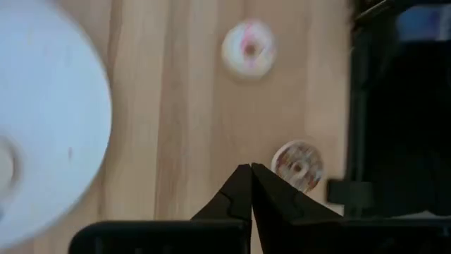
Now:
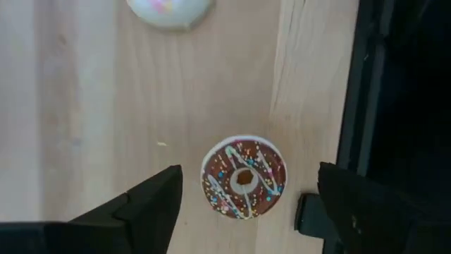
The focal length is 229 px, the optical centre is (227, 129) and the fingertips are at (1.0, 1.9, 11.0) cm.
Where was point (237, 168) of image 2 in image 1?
[295, 162]
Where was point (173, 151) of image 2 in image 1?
[249, 153]
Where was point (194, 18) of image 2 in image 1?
[264, 74]
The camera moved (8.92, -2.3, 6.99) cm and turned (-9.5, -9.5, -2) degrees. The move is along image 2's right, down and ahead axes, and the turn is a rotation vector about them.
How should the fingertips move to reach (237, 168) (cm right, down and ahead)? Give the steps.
Same point in image 1: (295, 162)
Lens distortion: small
Without the rotation = (295, 162) rotated by (9.5, 9.5, 2) degrees = (337, 128)
Disparity in x = 337 − 237 = 100 px
Pixels from centre = 337 − 227 = 110 px
Depth = (focal length × move right − pixels from centre × move ahead) / disparity = (229 × 8.92 − 110 × 6.99) / 100 = (2042.68 − 768.9) / 100 = 1273.78 / 100 = 12.7 cm
Right of the camera = (x − centre x) × depth / focal length = (237 − 227) × 12.7 / 229 = 0.6 cm
Down from the camera = (y − centre y) × depth / focal length = (168 − 129) × 12.7 / 229 = 2.2 cm
From the fingertips = (right, down, depth) − fingertips = (0.6, 2.2, 12.7) − (1.0, 1.9, 11.0) = (-0.4, 0.3, 1.7) cm
Between the fingers? no
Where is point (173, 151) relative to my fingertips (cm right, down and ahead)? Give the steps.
Same point in image 1: (249, 153)
Lens distortion: small
Without the rotation = (249, 153) rotated by (9.5, 9.5, 2) degrees = (288, 116)
Disparity in x = 288 − 173 = 115 px
Pixels from centre = 288 − 227 = 61 px
Depth = (focal length × move right − pixels from centre × move ahead) / disparity = (229 × 8.92 − 61 × 6.99) / 115 = (2042.68 − 426.39) / 115 = 1616.29 / 115 = 14.1 cm
Right of the camera = (x − centre x) × depth / focal length = (173 − 227) × 14.1 / 229 = -3.3 cm
Down from the camera = (y − centre y) × depth / focal length = (151 − 129) × 14.1 / 229 = 1.4 cm
From the fingertips = (right, down, depth) − fingertips = (-3.3, 1.4, 14.1) − (1.0, 1.9, 11.0) = (-4.3, -0.5, 3.1) cm
Between the fingers? no
